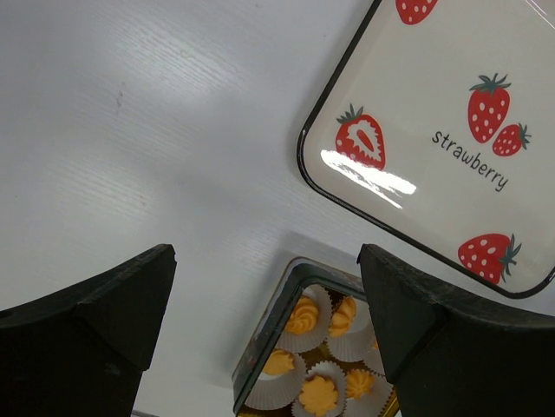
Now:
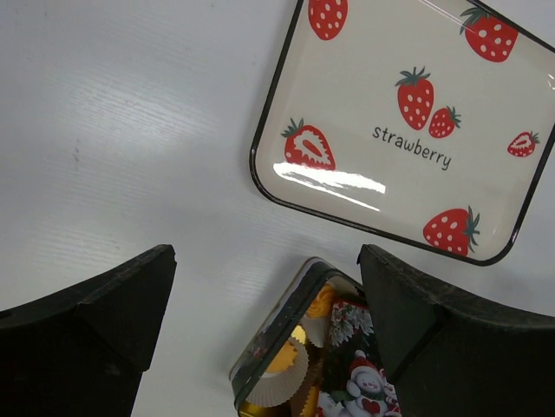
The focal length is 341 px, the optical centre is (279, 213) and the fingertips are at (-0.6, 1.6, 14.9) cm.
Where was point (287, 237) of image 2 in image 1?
[316, 228]
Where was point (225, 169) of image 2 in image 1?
[271, 144]
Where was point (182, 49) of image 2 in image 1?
[252, 6]
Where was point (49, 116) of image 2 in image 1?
[98, 52]
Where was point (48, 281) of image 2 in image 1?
[70, 223]
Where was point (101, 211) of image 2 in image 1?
[133, 163]
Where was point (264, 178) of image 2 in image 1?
[308, 163]
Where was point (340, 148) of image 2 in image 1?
[393, 147]
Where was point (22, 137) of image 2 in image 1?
[66, 69]
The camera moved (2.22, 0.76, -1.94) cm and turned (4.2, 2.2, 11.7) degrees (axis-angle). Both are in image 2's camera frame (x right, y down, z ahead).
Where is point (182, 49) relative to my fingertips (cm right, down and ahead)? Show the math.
Match in image 1: (252, 6)
Lens distortion: small
Without the rotation = (252, 6) rotated by (-4.2, -2.2, -11.7) degrees = (203, 48)
Shift in x = 203 - 182 = 21 px
Pixels from centre = 203 - 279 = -76 px
Depth = (focal length · move right - pixels from centre · move ahead) / shift = (341 · 2.22 - (-76) · (-1.94)) / 21 = (757.02 - 147.44) / 21 = 609.58 / 21 = 29.0 cm
Right of the camera ≈ -8.4 cm
Down from the camera ≈ -14.0 cm
Offset = (right, down, depth) - fingertips = (-8.4, -14.0, 29.0) - (-0.6, 1.6, 14.9) = (-7.8, -15.6, 14.1) cm
Would the fingertips close on that exact spot? no
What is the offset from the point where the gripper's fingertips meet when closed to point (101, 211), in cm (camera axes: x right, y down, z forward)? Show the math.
Match in image 1: (133, 163)
Lens distortion: small, but the shift is too small to rely on once the turn is undone
Depth ≈ 30.4 cm
Right of the camera ≈ -16.1 cm
Down from the camera ≈ -0.2 cm
Offset = (right, down, depth) - fingertips = (-16.1, -0.2, 30.4) - (-0.6, 1.6, 14.9) = (-15.5, -1.8, 15.5) cm
Would the fingertips close on that exact spot? no
